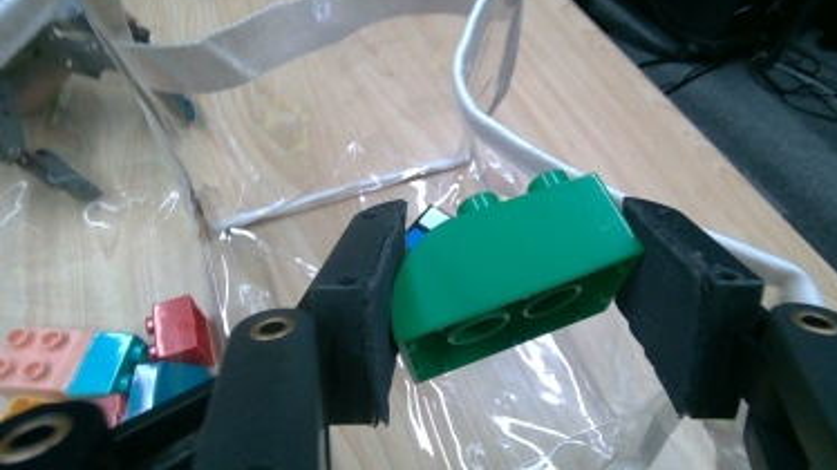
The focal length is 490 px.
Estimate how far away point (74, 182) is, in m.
0.306
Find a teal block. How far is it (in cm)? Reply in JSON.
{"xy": [117, 352], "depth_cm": 24.2}
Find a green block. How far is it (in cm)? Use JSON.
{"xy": [518, 269], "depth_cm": 8.5}
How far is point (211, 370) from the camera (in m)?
0.269
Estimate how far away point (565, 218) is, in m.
0.090
